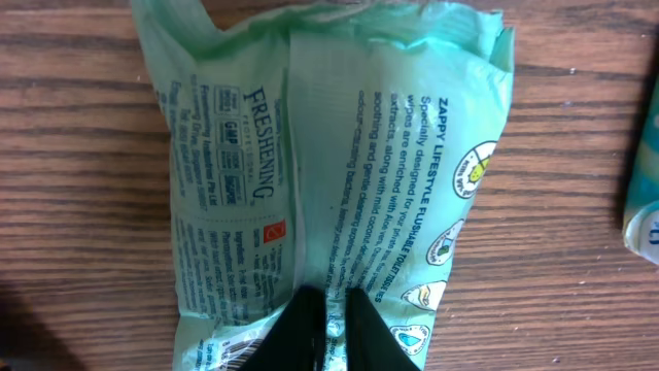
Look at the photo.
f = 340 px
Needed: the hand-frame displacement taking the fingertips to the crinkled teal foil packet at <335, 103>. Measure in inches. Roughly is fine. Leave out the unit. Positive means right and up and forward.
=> (+0, +2, +0)
